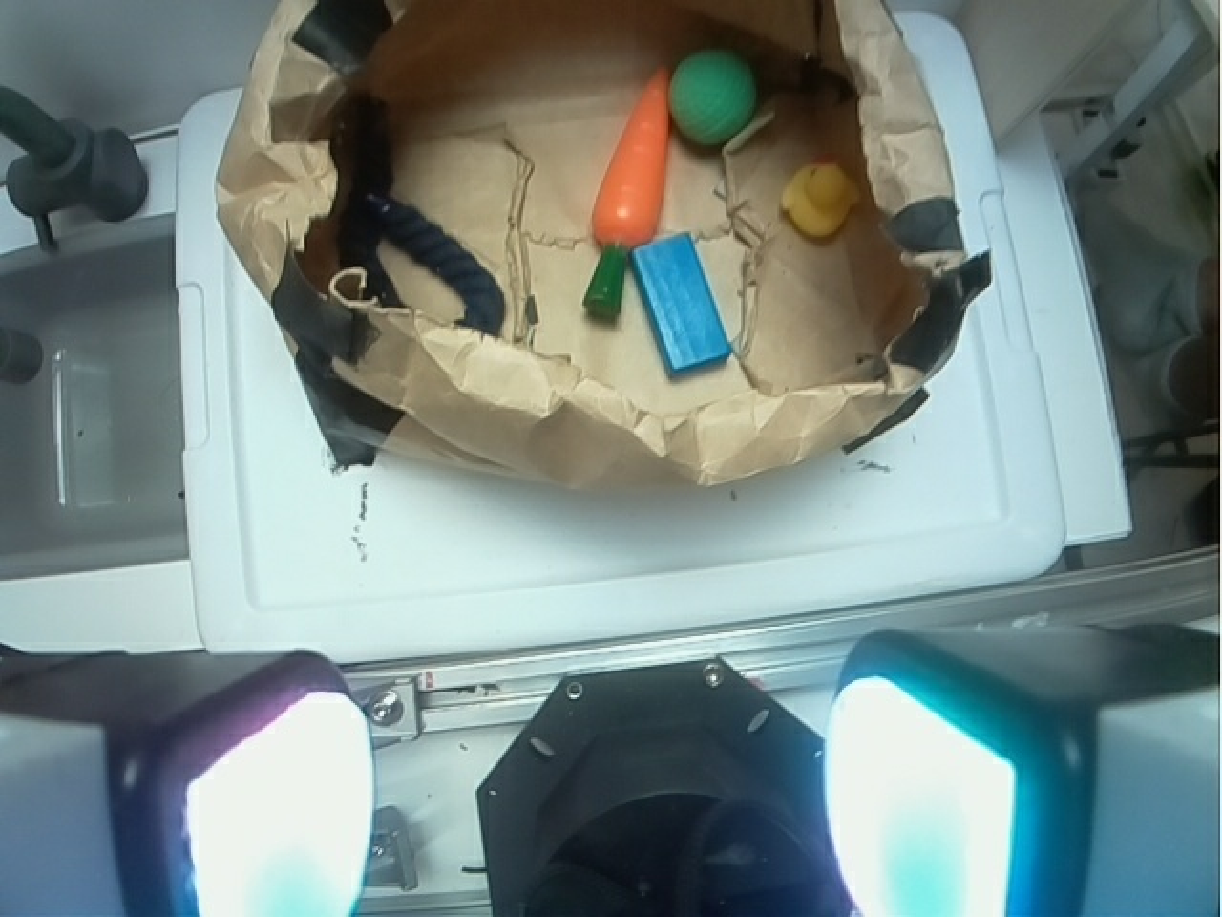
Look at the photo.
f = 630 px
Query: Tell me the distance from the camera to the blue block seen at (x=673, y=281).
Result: ~0.286 metres.
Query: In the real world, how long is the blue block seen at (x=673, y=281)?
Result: ~0.060 metres.
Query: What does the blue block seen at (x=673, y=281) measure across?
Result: ~0.030 metres.
